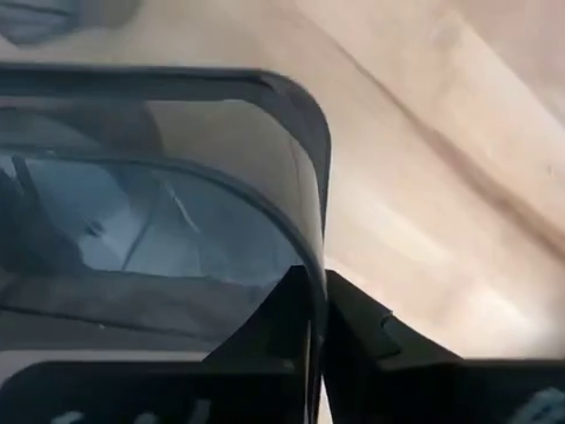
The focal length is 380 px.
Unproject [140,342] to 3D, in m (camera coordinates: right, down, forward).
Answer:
(-0.074, 0.068, 0.197)

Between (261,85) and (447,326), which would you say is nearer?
(261,85)

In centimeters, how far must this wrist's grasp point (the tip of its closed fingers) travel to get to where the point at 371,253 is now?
13.4

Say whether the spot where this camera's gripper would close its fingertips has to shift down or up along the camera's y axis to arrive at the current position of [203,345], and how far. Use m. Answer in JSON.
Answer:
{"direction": "down", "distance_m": 0.048}

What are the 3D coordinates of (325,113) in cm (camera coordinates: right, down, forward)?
(2.2, -5.1, 19.8)

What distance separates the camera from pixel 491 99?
198 millimetres

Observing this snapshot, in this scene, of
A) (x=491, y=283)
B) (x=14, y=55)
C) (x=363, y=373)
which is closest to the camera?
(x=363, y=373)

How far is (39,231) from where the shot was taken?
0.201m

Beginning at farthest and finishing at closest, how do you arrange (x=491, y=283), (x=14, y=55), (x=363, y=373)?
(x=491, y=283), (x=14, y=55), (x=363, y=373)

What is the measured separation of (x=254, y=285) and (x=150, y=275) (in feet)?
0.196

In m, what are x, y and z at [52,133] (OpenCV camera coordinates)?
(-0.114, -0.039, 0.187)

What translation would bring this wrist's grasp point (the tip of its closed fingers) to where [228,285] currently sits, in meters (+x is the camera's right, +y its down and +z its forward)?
(-0.037, 0.019, 0.086)

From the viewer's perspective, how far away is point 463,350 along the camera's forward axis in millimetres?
272

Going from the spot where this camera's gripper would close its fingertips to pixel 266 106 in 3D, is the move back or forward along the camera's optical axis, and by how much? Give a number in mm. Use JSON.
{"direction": "forward", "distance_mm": 87}

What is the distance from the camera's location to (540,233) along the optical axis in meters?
0.233

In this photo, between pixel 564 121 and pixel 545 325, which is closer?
pixel 564 121

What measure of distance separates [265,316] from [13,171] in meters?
0.182

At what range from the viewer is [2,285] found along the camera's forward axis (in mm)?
209

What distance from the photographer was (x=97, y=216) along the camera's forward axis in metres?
0.199

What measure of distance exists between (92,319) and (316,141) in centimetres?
15.4

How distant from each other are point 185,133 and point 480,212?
173mm

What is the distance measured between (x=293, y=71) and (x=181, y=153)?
0.225 ft

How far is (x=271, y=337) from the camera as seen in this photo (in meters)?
0.065

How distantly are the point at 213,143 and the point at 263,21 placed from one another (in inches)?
2.42

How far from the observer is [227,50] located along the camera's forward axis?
184 mm

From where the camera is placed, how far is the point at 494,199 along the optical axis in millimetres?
222
